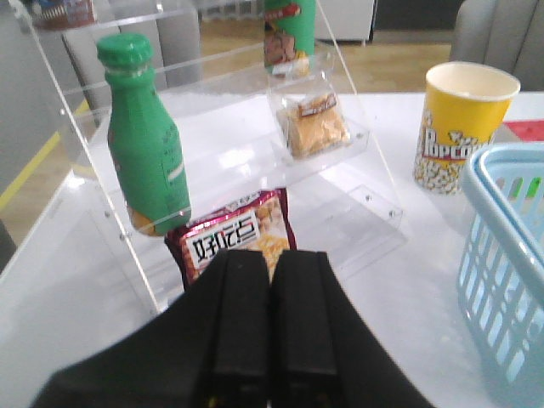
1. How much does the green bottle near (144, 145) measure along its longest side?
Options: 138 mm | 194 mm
194 mm
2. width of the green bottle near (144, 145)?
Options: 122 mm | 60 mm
60 mm
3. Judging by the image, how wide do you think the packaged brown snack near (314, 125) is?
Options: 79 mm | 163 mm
79 mm
